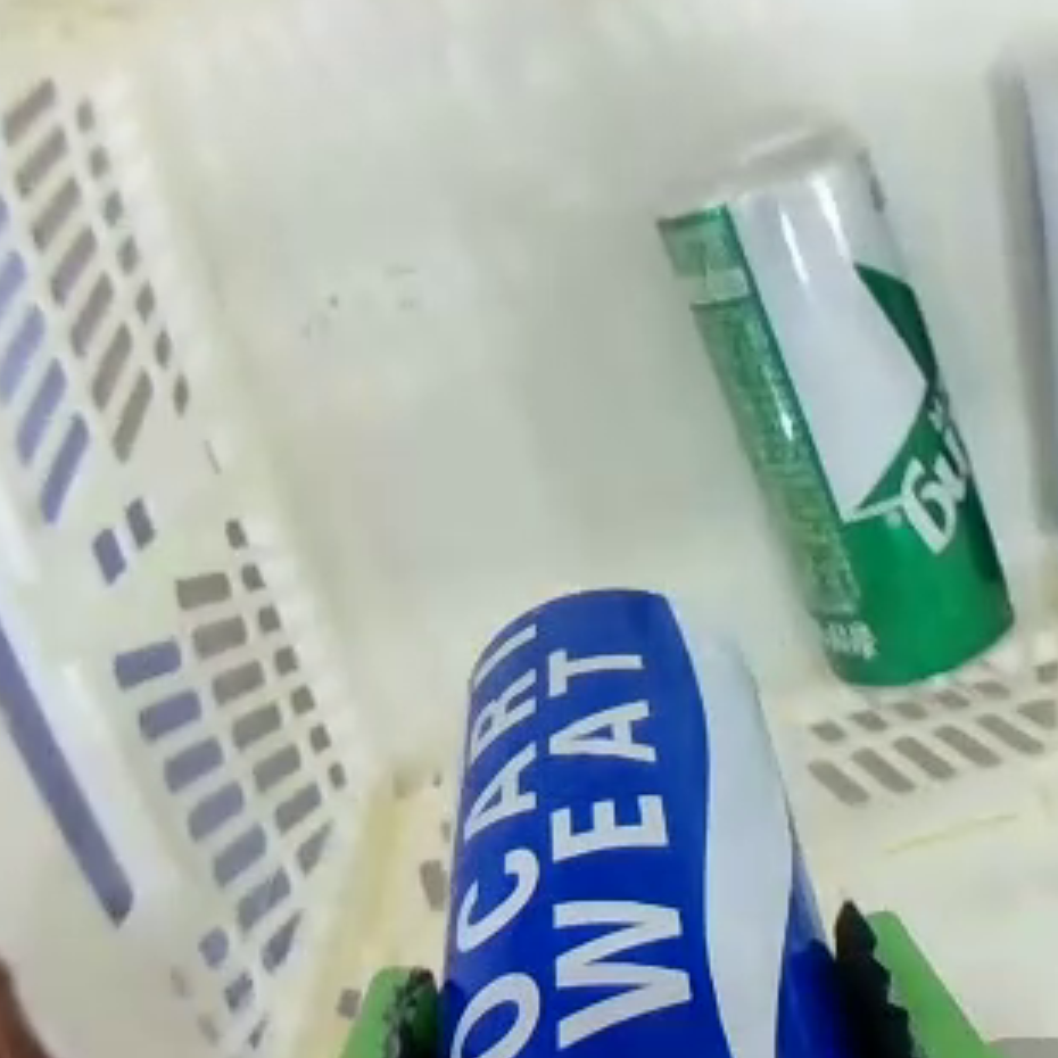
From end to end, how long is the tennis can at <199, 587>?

I don't see the tennis can anywhere in the frame.

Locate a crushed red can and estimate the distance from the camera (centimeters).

I don't see the crushed red can anywhere in the frame.

